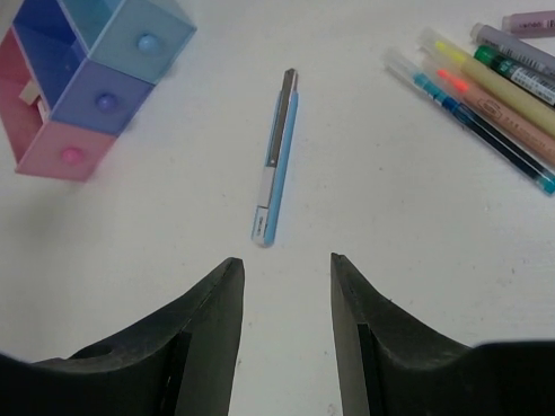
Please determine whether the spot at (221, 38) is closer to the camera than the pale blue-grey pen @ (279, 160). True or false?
False
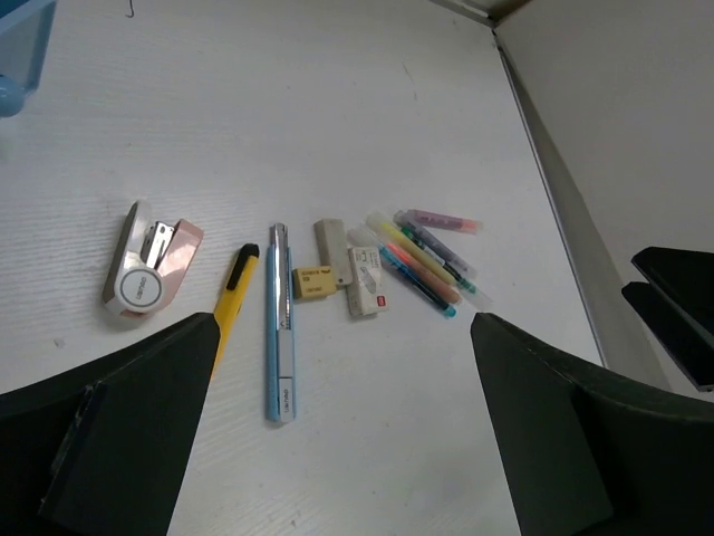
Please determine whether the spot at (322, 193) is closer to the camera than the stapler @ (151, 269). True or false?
False
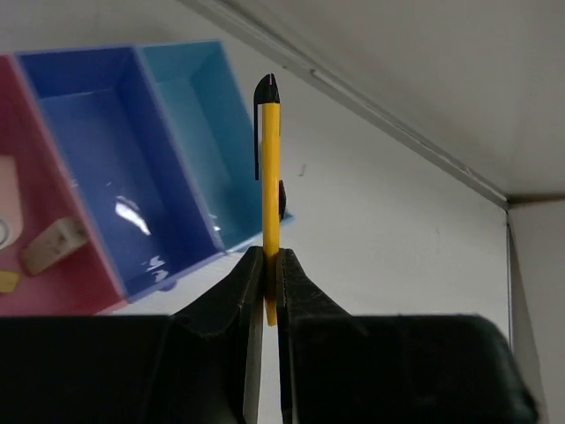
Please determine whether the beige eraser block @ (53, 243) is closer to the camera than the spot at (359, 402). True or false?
False
